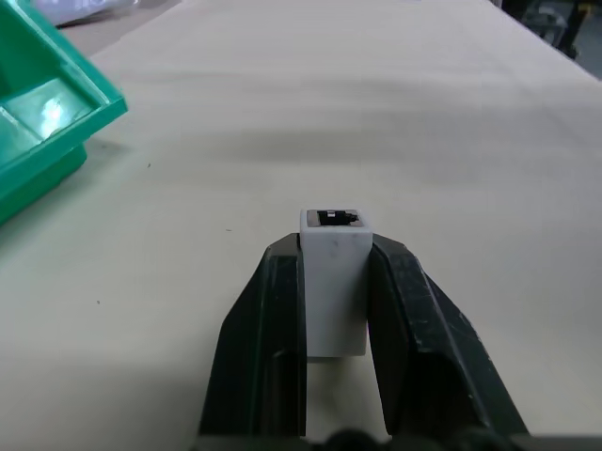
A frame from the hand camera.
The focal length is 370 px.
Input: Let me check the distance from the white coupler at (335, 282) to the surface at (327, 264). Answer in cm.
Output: 0.5 centimeters
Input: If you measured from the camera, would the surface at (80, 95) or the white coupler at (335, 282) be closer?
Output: the white coupler at (335, 282)
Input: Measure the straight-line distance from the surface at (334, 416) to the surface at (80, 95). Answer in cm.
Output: 15.3 centimeters
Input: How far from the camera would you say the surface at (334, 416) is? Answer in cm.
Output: 8.6 centimeters
